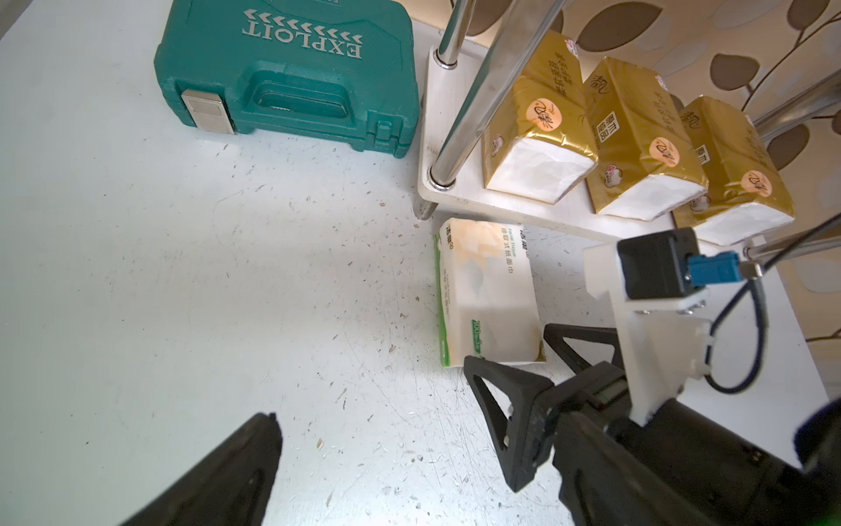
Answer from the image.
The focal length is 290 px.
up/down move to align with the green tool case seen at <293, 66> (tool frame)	11.9 cm up
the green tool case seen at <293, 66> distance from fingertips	33.1 cm
